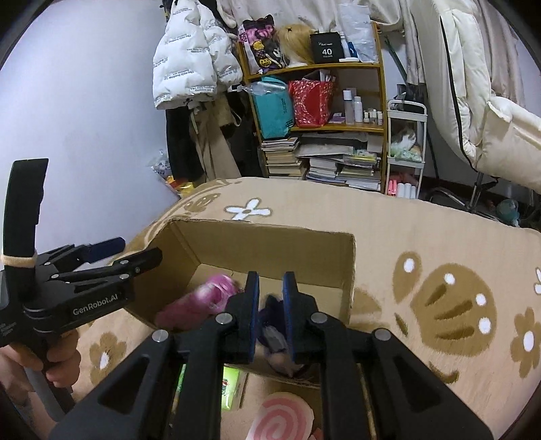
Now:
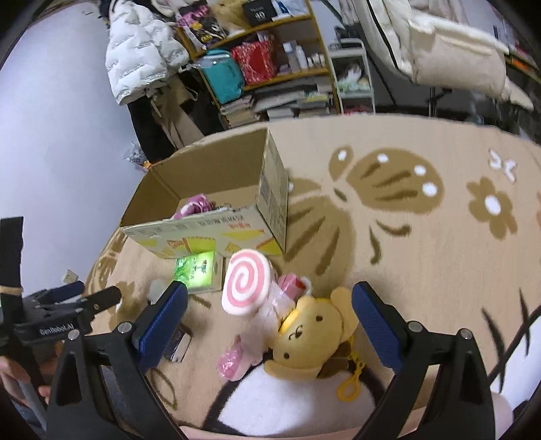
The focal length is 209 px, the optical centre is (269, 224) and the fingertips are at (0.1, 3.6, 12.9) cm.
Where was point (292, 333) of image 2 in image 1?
out of view
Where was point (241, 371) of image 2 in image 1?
out of view
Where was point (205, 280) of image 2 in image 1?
[223, 403]
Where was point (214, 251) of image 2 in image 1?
[239, 371]
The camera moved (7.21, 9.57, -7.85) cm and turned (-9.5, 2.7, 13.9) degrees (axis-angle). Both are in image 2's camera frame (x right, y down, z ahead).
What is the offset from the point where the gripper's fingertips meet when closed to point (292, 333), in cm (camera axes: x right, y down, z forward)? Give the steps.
Match in image 1: out of view, so can't triangulate
Depth by eye ≈ 18.1 cm
Right of the camera ≈ 2.2 cm
Down from the camera ≈ 10.5 cm
From the fingertips = (right, down, depth) − fingertips = (2.2, 10.5, 18.1) − (0.1, 3.6, 12.9) = (2.1, 6.9, 5.2) cm
Between the fingers? no
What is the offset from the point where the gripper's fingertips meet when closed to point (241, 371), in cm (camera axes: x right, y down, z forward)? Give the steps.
Match in image 1: out of view, so can't triangulate
Depth by eye ≈ 17.7 cm
Right of the camera ≈ -2.9 cm
Down from the camera ≈ 15.3 cm
From the fingertips = (right, down, depth) − fingertips = (-2.9, 15.3, 17.7) − (0.1, 3.6, 12.9) = (-3.0, 11.7, 4.8) cm
Between the fingers? no
